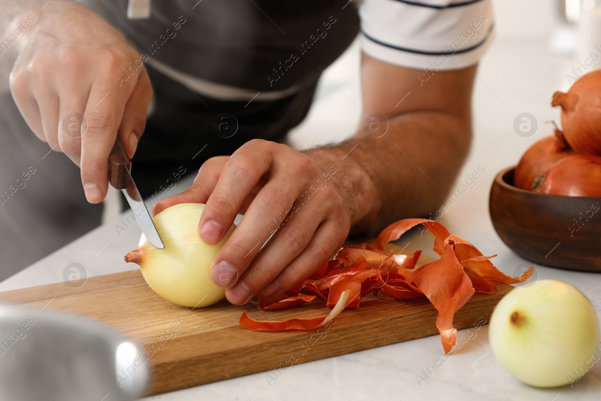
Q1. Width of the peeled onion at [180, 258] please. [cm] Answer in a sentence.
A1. Edge to edge, the peeled onion at [180, 258] spans 6.9 cm.

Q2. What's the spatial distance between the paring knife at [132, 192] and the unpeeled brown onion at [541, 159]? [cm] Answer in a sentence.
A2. The paring knife at [132, 192] and the unpeeled brown onion at [541, 159] sit about 30.9 cm from each other.

